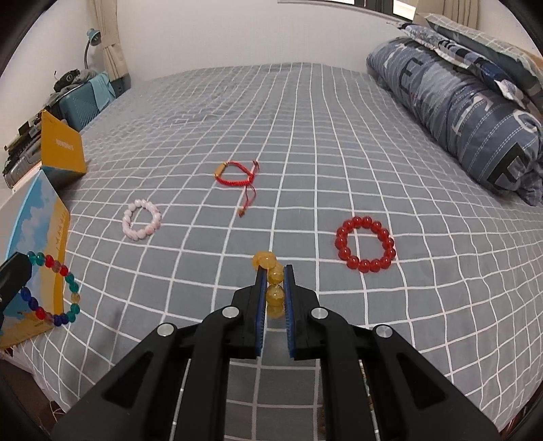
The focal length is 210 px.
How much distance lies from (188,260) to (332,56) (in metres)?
1.115

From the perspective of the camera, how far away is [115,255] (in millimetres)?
208

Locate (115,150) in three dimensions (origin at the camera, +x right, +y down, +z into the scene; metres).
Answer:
(-0.448, -0.195, 0.426)

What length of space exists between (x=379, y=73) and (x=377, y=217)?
883 millimetres

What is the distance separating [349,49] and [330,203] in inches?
39.67

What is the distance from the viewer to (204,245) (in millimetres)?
224

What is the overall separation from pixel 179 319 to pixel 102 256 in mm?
155

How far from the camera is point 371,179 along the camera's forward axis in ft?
1.017

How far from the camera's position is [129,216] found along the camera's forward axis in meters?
0.251

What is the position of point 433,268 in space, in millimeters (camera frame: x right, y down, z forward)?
(189, 58, 195)

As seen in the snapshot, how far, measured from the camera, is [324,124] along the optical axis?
18.78 inches

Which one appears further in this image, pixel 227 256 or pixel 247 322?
pixel 227 256

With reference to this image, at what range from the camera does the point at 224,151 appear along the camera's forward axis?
1.222 feet

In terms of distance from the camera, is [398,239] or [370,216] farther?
[370,216]

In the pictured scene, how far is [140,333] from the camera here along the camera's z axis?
0.151 m

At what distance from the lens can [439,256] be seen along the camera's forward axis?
20.3cm

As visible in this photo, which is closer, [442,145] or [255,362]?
[255,362]

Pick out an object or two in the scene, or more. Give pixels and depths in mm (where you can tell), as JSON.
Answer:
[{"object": "red bead bracelet", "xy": [366, 243]}, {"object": "amber-yellow bead bracelet", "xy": [272, 275]}, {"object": "grey checked bed", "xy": [305, 142], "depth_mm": 399}]
